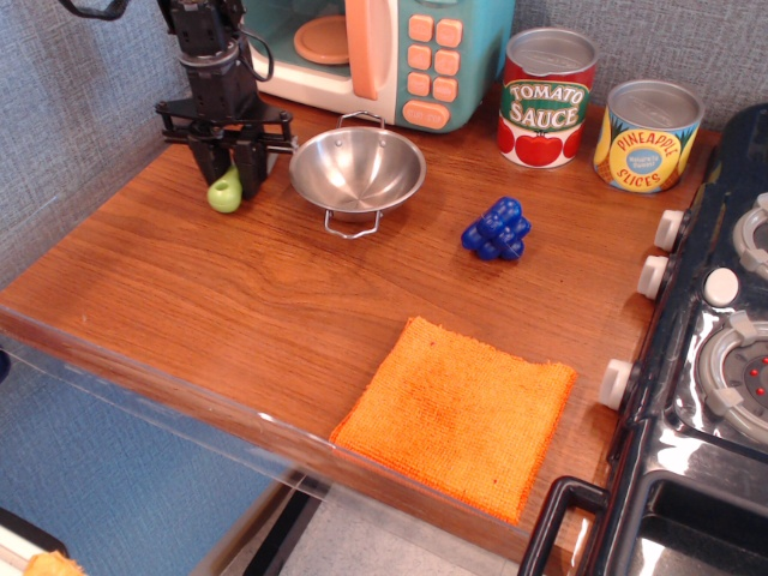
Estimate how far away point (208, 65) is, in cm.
46.4
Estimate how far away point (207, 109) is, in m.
0.499
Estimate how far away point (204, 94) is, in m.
0.490
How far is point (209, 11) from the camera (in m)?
0.447
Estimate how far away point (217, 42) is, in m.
0.461
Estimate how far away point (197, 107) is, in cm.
49.9
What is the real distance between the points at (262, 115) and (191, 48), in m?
0.064
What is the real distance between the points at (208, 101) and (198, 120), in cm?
2.0
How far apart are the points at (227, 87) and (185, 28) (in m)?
0.045
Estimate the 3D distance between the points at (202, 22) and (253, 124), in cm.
7.5
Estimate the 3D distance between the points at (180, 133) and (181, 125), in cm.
0.8
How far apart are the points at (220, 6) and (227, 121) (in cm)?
7.6
